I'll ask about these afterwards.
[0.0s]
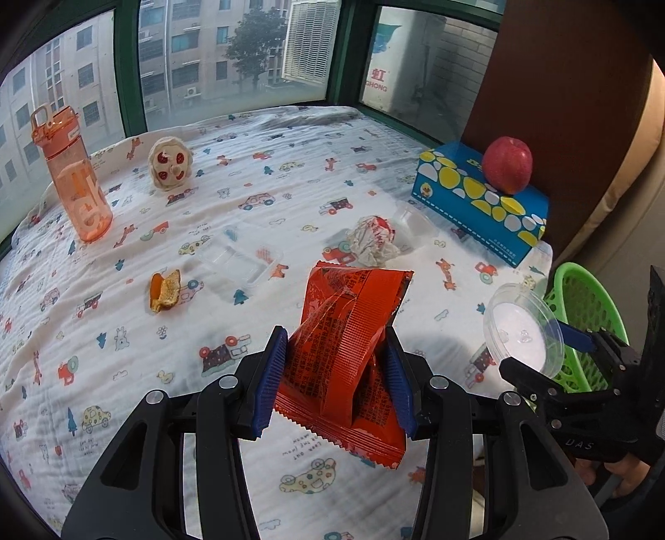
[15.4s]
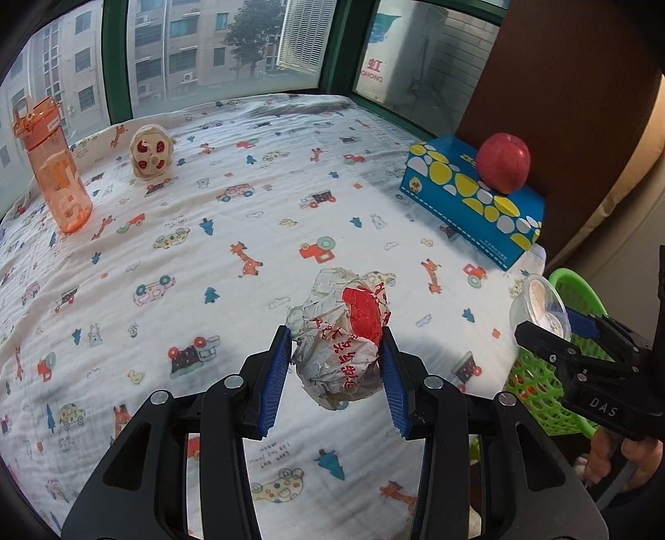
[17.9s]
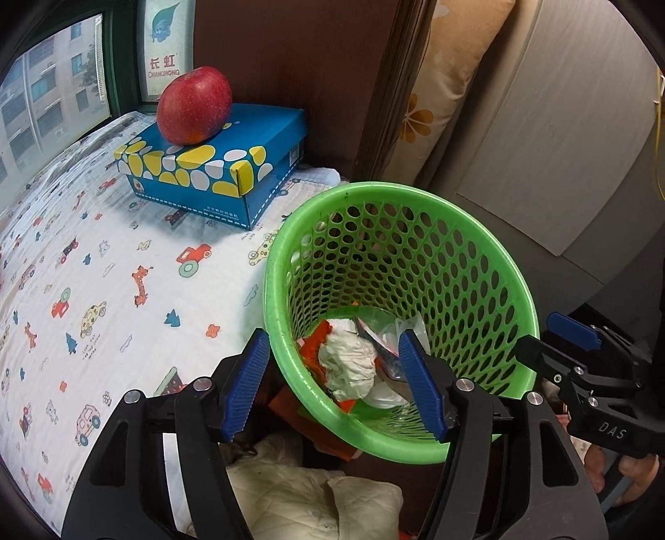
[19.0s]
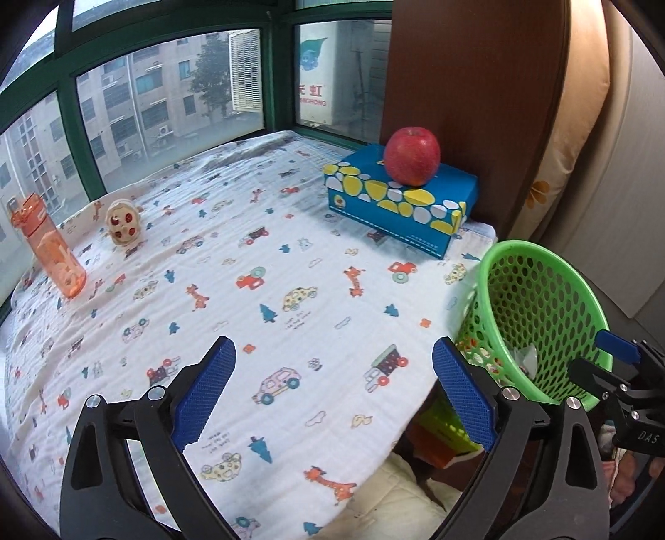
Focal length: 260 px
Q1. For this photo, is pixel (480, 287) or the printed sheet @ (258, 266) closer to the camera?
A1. Pixel (480, 287) is closer to the camera.

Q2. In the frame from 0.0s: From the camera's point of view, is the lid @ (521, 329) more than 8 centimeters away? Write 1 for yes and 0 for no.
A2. 1

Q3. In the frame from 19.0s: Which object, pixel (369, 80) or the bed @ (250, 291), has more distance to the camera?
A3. That would be pixel (369, 80).

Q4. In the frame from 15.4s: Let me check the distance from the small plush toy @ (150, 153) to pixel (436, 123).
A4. The distance is about 111.3 centimeters.

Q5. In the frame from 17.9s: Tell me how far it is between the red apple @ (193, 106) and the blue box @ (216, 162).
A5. My estimate is 6.7 centimeters.

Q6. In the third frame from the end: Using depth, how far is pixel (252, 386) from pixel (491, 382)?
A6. It's about 25.3 centimeters.

